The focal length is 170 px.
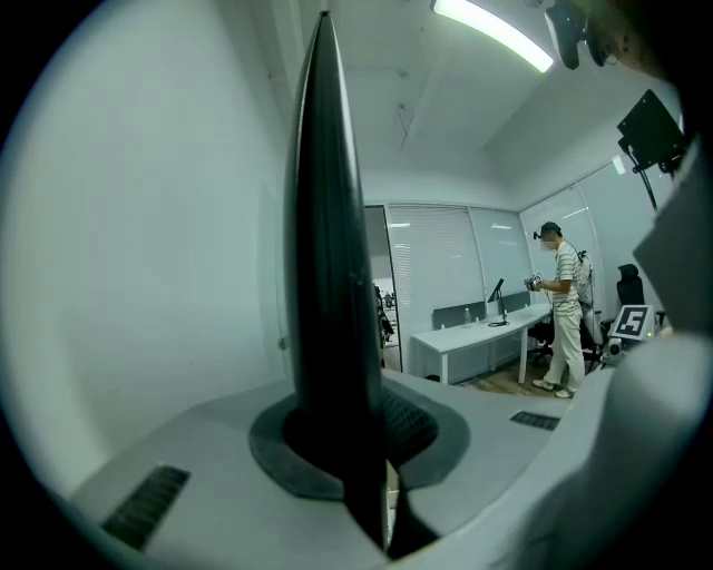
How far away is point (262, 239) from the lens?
3.482 ft

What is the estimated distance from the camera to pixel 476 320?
1.793 meters

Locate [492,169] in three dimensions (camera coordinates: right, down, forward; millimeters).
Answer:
(2366, -1974, 2071)

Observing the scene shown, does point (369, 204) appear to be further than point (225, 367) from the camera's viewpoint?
Yes

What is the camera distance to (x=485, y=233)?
1.939 metres

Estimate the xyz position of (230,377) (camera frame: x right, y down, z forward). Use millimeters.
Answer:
(-562, 423, 592)

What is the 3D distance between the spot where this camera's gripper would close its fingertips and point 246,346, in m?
0.932

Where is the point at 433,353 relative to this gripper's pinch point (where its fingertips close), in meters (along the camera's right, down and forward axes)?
(0.911, 0.763, 1.674)

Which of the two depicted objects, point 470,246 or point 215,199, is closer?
point 215,199

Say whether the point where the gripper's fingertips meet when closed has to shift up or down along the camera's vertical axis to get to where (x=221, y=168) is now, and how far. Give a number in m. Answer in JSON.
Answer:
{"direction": "up", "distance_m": 0.629}

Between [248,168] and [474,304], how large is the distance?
2564 mm

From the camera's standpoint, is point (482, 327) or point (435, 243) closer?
point (482, 327)

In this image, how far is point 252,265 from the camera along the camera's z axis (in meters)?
0.928

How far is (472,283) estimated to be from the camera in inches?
73.76

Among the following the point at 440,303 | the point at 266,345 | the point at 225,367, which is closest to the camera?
the point at 225,367

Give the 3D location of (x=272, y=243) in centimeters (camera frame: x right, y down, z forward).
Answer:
(-64.9, -32.0, 121.7)

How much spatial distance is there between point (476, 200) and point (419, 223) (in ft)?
3.560

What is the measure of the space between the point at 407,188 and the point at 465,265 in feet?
3.997

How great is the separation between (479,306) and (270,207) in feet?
8.161

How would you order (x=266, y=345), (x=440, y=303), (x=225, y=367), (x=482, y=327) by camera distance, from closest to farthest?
(x=225, y=367) → (x=266, y=345) → (x=482, y=327) → (x=440, y=303)

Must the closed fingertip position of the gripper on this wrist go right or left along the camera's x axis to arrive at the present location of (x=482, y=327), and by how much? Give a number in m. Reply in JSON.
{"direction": "right", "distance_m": 1.352}

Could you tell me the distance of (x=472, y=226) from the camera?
1.927m

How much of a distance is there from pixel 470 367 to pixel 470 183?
8.587 ft

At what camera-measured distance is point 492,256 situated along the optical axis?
1922mm

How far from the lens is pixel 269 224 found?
46.19 inches

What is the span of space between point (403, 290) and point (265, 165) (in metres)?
1.785

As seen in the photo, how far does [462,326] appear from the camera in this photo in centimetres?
171.2
